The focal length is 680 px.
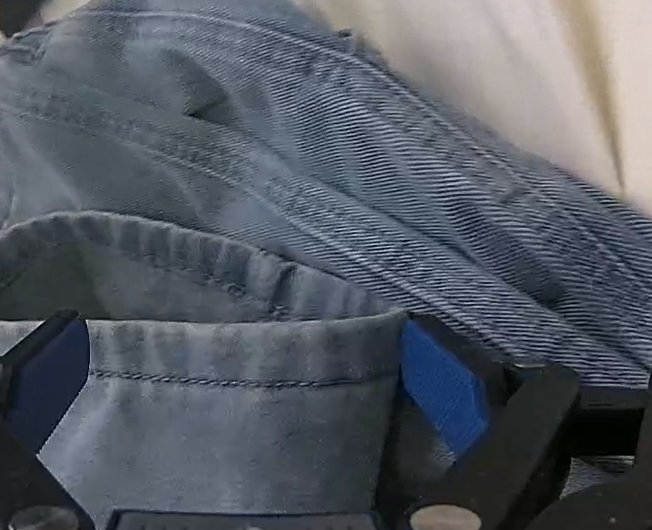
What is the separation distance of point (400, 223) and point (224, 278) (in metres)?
0.048

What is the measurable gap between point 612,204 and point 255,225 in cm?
10.6

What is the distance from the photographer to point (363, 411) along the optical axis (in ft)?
0.475

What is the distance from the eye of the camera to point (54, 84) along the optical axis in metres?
0.238

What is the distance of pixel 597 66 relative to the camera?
168 millimetres

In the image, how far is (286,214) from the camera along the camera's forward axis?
0.200 metres

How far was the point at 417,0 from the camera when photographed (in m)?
0.209

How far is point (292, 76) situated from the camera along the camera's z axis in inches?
7.80

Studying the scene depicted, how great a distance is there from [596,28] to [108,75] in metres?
0.169

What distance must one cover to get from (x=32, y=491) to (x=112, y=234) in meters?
0.123

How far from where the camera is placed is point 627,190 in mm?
162

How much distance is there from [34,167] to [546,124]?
19.1 cm

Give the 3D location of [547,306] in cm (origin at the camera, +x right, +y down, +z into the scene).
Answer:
(5.2, 1.1, 15.4)

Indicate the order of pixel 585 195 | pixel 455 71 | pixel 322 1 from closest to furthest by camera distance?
pixel 585 195
pixel 455 71
pixel 322 1

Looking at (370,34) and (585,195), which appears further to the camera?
(370,34)

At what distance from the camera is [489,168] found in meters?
0.165

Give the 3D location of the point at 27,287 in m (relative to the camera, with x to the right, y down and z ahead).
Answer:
(-0.084, 0.008, 0.182)

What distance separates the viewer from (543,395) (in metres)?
0.087

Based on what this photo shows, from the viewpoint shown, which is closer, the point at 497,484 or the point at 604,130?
the point at 497,484

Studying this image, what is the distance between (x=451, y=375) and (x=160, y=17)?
0.575ft

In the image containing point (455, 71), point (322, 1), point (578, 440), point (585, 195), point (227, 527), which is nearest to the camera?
point (227, 527)

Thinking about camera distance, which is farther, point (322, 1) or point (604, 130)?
point (322, 1)

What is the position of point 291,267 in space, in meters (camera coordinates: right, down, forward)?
(-0.009, 0.001, 0.177)
